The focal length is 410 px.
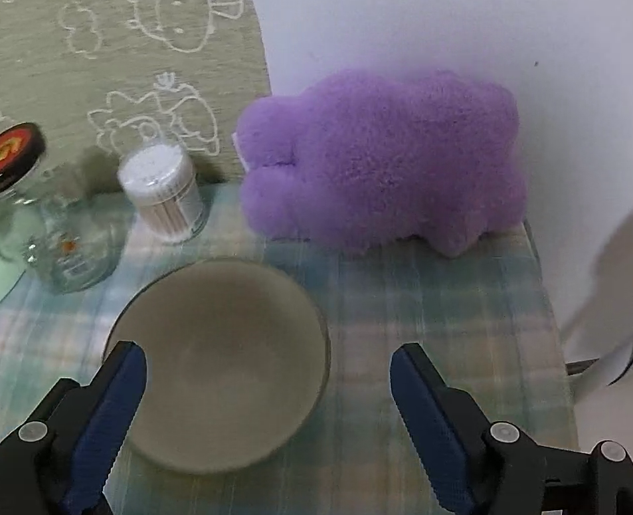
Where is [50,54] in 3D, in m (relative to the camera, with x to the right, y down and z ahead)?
(-0.225, -0.176, 0.266)

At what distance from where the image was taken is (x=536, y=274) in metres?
0.29

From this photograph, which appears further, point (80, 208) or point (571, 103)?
point (571, 103)

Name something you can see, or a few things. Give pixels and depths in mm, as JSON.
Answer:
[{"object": "bowl", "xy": [221, 366], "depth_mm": 242}]

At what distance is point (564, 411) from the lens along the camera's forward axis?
0.750 feet

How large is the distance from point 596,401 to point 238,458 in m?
0.56

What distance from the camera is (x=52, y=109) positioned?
31.1 cm

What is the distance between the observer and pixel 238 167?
1.248 ft

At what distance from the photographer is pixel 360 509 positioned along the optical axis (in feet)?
0.69

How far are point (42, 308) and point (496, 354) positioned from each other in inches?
14.65

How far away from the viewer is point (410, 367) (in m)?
0.10

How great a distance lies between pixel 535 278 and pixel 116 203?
393 mm

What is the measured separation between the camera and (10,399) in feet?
0.82

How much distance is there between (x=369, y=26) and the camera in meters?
0.27

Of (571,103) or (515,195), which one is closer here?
(515,195)

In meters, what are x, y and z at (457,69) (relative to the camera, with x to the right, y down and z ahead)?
(0.118, -0.149, 0.292)

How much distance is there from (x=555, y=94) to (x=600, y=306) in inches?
19.00

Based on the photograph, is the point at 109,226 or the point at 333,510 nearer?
the point at 333,510
